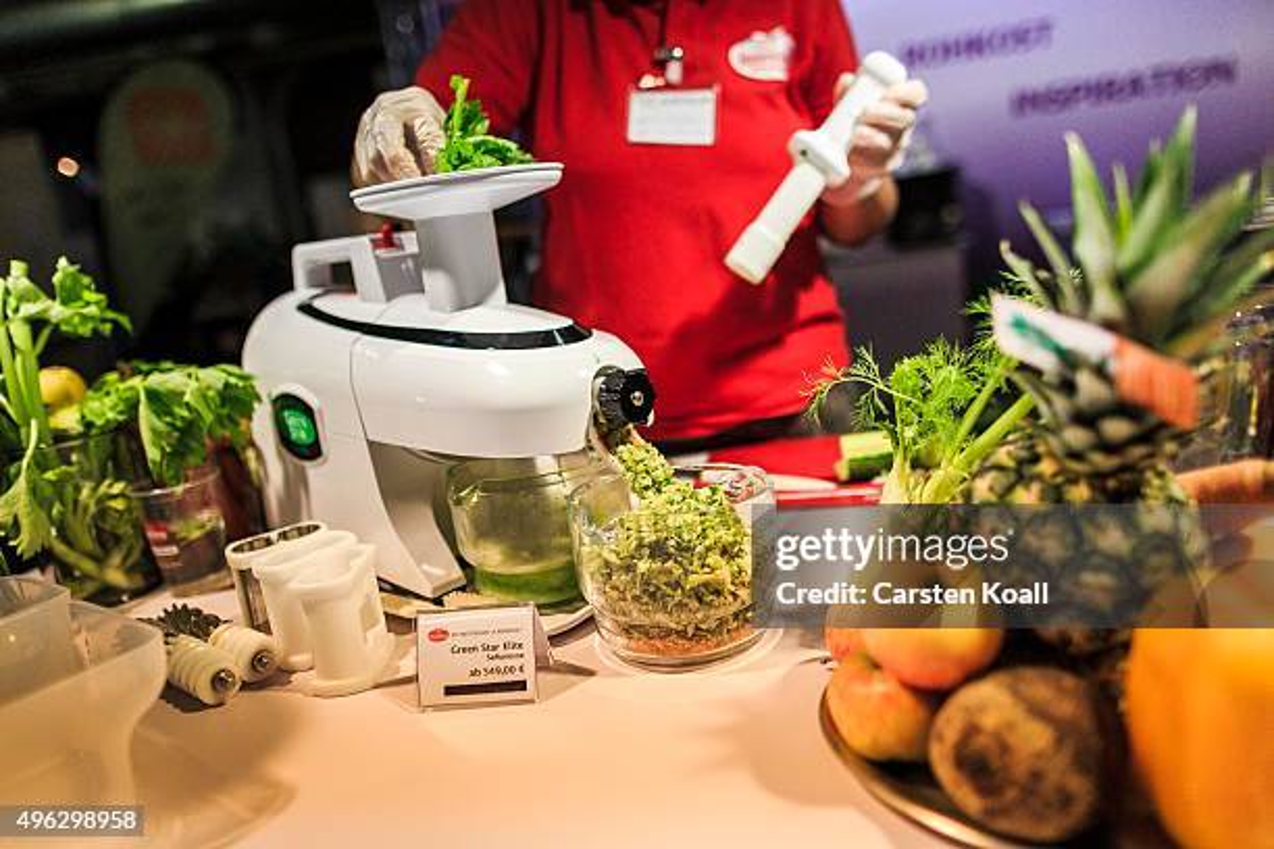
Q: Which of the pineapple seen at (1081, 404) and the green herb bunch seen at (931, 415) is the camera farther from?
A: green herb bunch
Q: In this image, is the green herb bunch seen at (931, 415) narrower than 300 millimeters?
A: yes
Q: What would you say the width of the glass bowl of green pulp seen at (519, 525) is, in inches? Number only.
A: 4.3
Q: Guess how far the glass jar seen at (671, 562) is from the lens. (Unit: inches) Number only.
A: 35.8
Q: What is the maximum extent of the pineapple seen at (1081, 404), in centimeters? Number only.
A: 28.9
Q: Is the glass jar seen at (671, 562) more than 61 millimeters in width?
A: yes
